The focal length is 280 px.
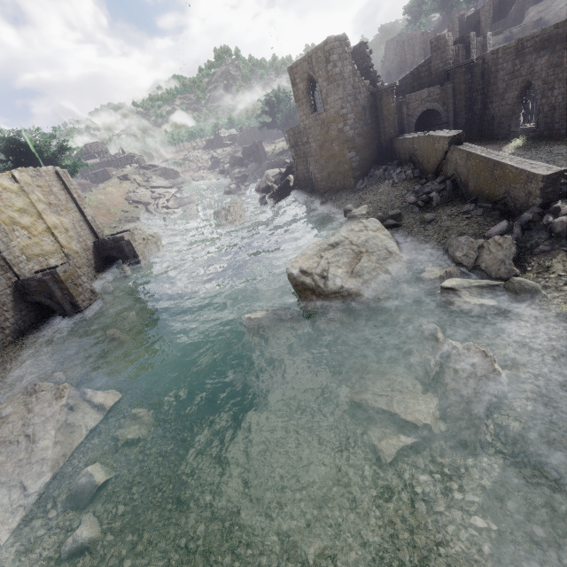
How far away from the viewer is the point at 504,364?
28.9 ft

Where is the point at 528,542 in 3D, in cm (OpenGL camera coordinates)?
(496, -525, -574)

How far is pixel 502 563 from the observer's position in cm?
572

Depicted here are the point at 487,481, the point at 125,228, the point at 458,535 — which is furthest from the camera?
the point at 125,228

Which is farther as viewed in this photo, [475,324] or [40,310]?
[40,310]

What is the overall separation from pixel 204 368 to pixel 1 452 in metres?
7.48

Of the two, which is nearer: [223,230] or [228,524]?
[228,524]

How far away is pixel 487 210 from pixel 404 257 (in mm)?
4744

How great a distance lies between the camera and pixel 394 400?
916cm

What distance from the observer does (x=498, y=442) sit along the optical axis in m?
7.45

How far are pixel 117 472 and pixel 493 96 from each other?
34.3 metres

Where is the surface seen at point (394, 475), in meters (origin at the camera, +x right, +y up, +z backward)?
(3.03, -5.22, -7.71)

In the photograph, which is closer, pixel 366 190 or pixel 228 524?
pixel 228 524

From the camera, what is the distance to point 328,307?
1302cm

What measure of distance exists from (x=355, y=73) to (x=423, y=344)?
23150 millimetres

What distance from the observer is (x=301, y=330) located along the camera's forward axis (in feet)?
46.8

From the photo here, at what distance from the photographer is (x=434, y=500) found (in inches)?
274

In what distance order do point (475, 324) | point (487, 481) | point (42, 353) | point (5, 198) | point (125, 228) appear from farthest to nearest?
point (125, 228), point (5, 198), point (42, 353), point (475, 324), point (487, 481)

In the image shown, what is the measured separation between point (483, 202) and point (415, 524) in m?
14.7

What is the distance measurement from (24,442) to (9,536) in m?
2.97

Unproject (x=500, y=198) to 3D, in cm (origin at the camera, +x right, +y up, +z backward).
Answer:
(1047, 409, -1370)

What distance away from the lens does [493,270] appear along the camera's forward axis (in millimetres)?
11016

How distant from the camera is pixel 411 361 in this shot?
33.4ft
